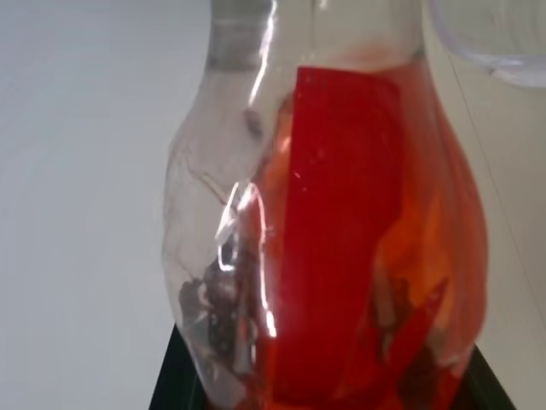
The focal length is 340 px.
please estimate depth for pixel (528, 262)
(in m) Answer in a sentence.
The z-distance from the camera to pixel (528, 262) is 0.238 metres.
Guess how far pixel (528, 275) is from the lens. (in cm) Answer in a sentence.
The camera is separated from pixel (528, 275) by 23.9 centimetres.
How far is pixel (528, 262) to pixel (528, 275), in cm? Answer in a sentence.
Pixel (528, 275) lies at a distance from pixel (528, 262) of about 0.9 centimetres.
